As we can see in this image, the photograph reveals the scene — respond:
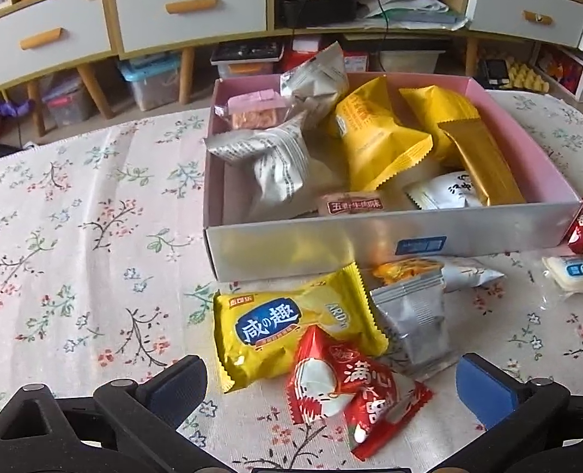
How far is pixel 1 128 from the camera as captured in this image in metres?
0.985

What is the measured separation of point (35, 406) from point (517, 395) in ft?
0.393

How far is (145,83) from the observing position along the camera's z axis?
977mm

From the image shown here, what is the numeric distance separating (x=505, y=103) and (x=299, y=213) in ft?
1.055

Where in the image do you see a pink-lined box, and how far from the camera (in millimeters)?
(387, 239), 225 millimeters

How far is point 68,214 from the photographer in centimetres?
29.4

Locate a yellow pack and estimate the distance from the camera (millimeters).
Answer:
[289,324], 194 millimeters

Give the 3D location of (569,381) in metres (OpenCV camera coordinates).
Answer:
(0.157, 0.082, 0.182)

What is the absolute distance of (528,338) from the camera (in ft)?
0.672

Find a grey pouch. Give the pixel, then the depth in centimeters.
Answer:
(414,320), 18.2 centimeters

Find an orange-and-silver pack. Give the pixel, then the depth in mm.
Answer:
(461, 274), 203 mm

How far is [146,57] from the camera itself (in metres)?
0.950

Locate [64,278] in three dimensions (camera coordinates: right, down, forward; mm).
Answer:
(-159, 26, 250)

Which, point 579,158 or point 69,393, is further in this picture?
point 579,158

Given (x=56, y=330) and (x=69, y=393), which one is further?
(x=56, y=330)

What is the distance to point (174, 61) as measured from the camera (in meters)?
0.963

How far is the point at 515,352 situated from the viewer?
199mm

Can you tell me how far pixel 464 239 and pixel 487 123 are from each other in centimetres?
16.4

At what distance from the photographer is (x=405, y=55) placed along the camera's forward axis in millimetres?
1032

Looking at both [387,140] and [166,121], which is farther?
[166,121]

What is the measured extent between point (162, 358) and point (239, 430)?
60mm
